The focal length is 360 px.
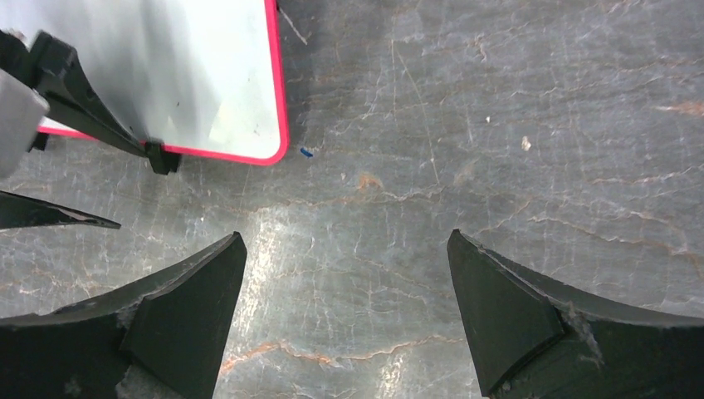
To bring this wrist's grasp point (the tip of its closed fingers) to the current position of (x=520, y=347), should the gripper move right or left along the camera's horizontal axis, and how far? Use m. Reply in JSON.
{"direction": "right", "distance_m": 0.042}

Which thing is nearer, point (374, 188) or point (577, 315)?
point (577, 315)

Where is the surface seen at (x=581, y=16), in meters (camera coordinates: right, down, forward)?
(0.177, -0.141, 0.273)

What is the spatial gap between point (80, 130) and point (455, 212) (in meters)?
0.292

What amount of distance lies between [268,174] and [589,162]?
25.3 cm

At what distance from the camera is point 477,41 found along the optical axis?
0.286 metres

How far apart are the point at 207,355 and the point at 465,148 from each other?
0.235 m

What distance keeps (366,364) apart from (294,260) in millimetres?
101

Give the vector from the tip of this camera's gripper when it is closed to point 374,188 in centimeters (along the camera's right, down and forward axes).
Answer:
(2.1, -2.7, 14.3)

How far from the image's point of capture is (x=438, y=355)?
273 millimetres

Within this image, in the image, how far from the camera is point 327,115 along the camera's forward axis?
0.305 meters

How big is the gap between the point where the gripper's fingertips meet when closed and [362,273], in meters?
0.146

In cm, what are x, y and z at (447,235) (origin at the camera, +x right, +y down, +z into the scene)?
(7.6, 2.7, 27.9)

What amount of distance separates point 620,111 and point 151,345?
0.320 m

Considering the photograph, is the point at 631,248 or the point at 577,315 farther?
the point at 631,248

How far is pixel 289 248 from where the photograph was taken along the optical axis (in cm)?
30.2

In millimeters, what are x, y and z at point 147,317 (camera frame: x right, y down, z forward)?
(-45, 26, 78)

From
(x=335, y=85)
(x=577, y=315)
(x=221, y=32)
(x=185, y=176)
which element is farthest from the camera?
(x=185, y=176)

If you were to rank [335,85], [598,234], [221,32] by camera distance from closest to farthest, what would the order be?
[221,32], [598,234], [335,85]

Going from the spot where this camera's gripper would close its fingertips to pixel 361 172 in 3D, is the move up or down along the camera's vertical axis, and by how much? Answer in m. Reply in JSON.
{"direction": "up", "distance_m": 0.040}

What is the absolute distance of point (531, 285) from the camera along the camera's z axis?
8.9 centimetres

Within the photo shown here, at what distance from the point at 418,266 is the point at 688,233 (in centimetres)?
18.8

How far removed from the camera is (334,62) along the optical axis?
308mm

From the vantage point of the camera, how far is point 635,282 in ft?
0.827

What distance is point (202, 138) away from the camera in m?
0.284

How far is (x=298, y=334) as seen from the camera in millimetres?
295

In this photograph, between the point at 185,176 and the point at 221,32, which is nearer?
the point at 221,32
